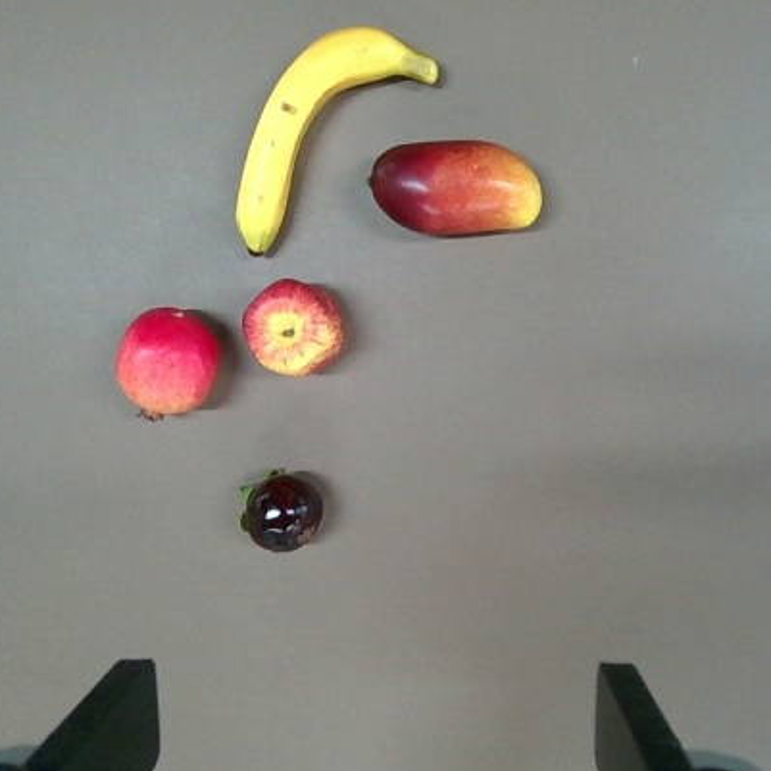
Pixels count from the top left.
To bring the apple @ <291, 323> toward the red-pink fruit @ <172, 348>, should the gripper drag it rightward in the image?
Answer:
no
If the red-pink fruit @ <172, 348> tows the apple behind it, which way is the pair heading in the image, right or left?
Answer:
left
